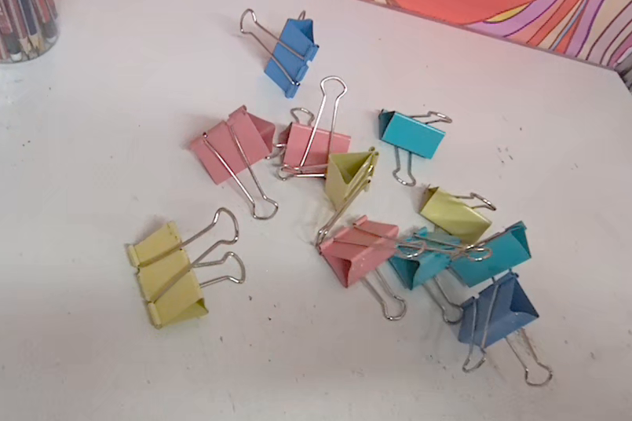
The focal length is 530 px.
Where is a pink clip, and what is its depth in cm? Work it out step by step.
Position in the image: (361, 246)
Endpoints: (332, 268), (394, 225)
Span in the image = sqrt((394 - 332)^2 + (268 - 225)^2) = 75 px
Real span ≈ 5.5 cm
Distance = focal length * real span / span in the image = 530 * 5.5 / 75 = 38.9 cm
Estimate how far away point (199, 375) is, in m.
0.30
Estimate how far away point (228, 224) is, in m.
0.36
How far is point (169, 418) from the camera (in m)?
0.28
